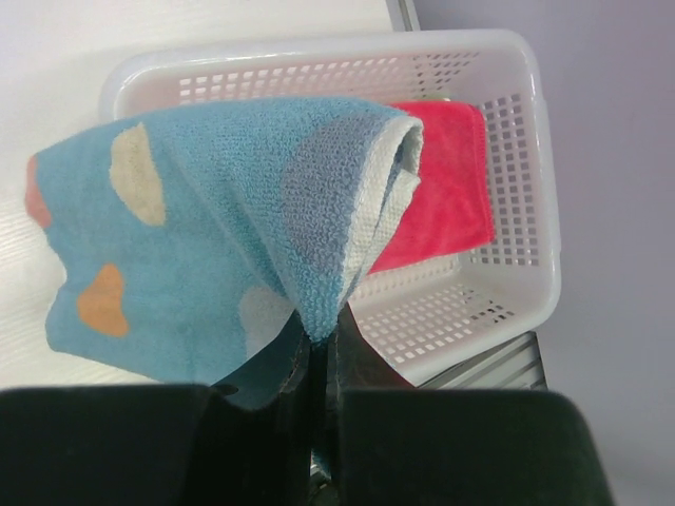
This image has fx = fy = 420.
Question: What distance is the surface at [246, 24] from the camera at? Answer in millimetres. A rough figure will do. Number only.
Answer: 362

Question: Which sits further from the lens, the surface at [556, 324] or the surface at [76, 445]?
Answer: surface at [556, 324]

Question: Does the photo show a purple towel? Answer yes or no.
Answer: no

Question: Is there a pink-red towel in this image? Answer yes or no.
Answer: yes

